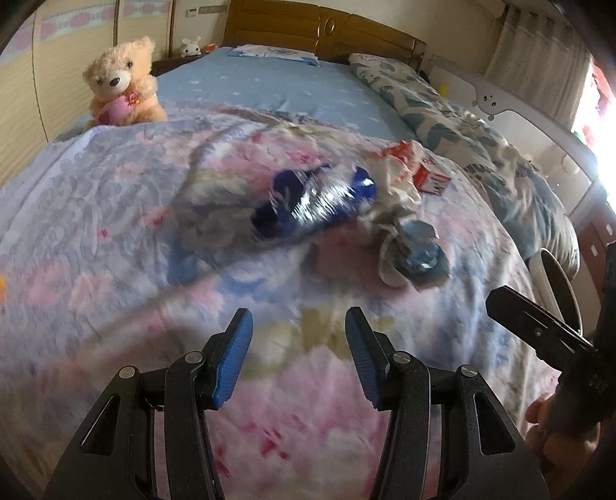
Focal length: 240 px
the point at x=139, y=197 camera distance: 7.3 inches
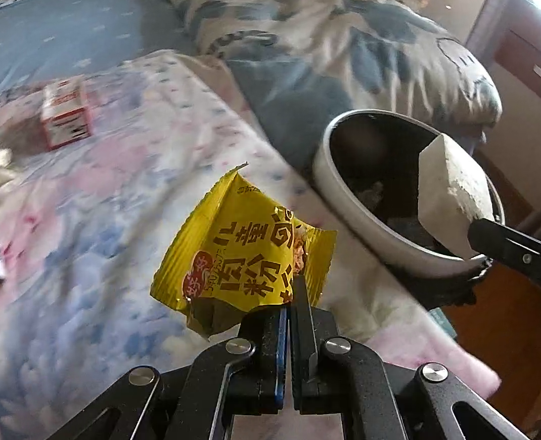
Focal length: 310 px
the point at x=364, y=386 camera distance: 2.4 inches
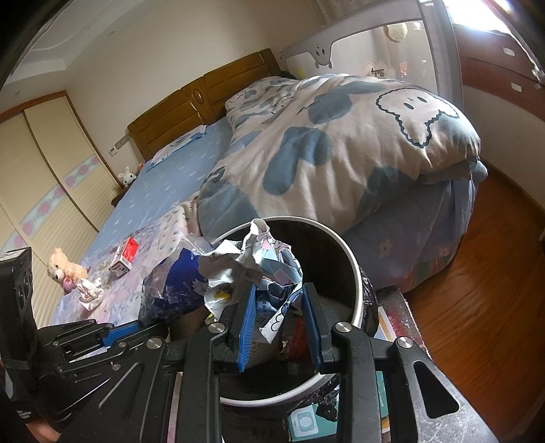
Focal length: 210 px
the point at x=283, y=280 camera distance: 4.5 inches
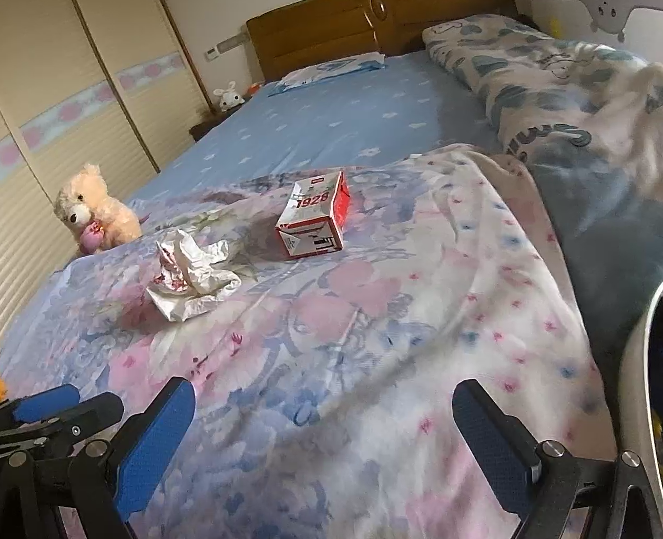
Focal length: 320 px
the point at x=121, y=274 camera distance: 14.5 inches
